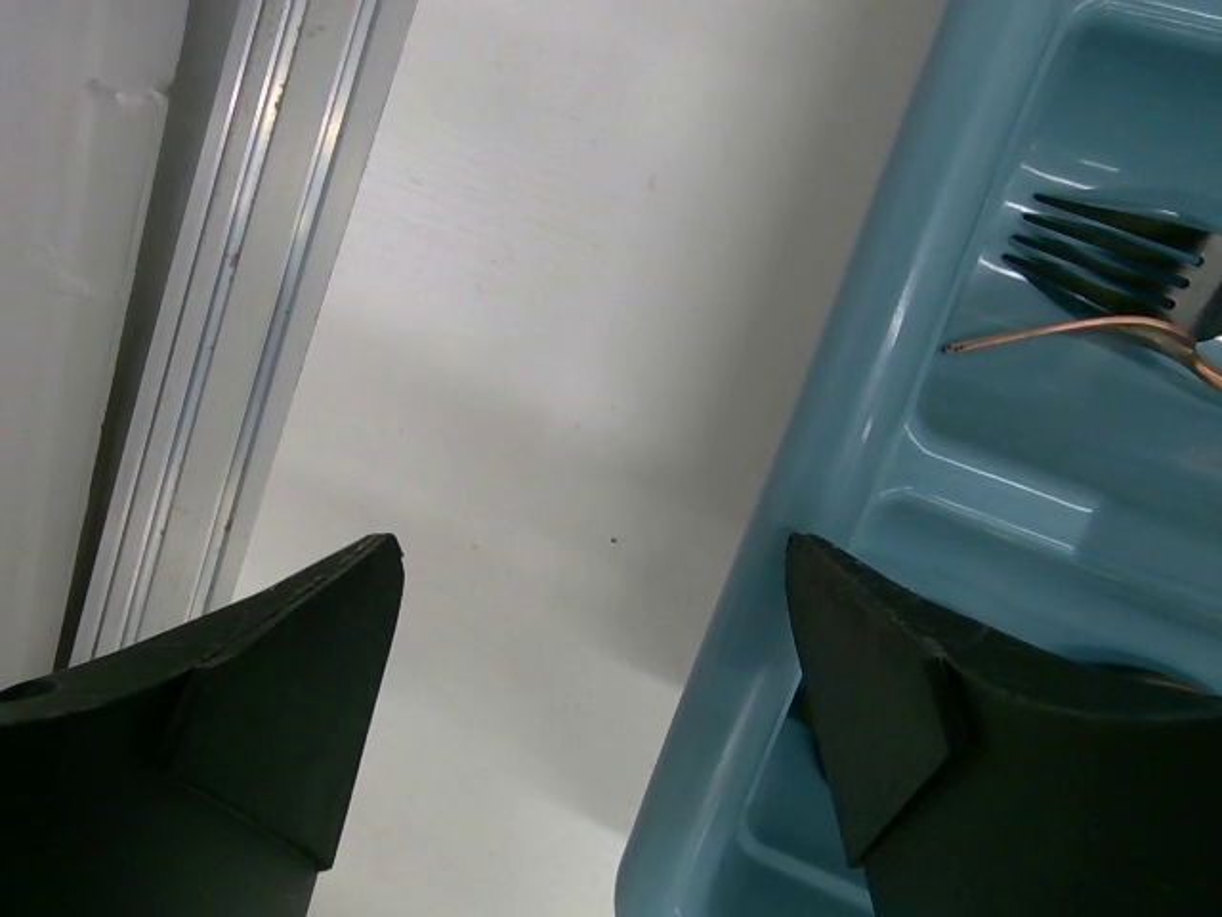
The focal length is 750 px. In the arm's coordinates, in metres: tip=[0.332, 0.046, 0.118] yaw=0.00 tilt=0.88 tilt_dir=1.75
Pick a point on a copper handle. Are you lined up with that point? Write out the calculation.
Copper handle: at (1131, 321)
Where the gripper would land if it went straight down: (665, 508)
Gap right in the image ≈ 0.135 m
Gap up in the image ≈ 0.055 m
Image right, in the arm's axes = (cos(yaw), sin(yaw)) = (cos(0.00), sin(0.00)) = (1.000, 0.000)
Image up, in the arm's axes = (-sin(yaw), cos(yaw)) = (0.000, 1.000)
Move = gap right · image right + gap up · image up = 0.135 · (1.000, 0.000) + 0.055 · (0.000, 1.000) = (0.135, 0.055) m
New position = tip + move = (0.332, 0.046) + (0.135, 0.055) = (0.467, 0.101) m
Length of the move = √(0.135² + 0.055²) = 0.146 m
Lined up (within 0.02 m)? 0.146 ≥ 0.02, so no
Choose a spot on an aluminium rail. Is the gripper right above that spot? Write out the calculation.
Aluminium rail: at (249, 306)
Where the gripper would land if it went straight down: (665, 508)
Gap right in the image ≈ -0.166 m
Gap up in the image ≈ 0.078 m
Image right, in the arm's axes = (cos(yaw), sin(yaw)) = (cos(0.00), sin(0.00)) = (1.000, 0.000)
Image up, in the arm's axes = (-sin(yaw), cos(yaw)) = (0.000, 1.000)
Move = gap right · image right + gap up · image up = -0.166 · (1.000, 0.000) + 0.078 · (0.000, 1.000) = (-0.166, 0.078) m
New position = tip + move = (0.332, 0.046) + (-0.166, 0.078) = (0.166, 0.124) m
Length of the move = √((-0.166)² + 0.078²) = 0.183 m
Lined up (within 0.02 m)? 0.183 ≥ 0.02, so no
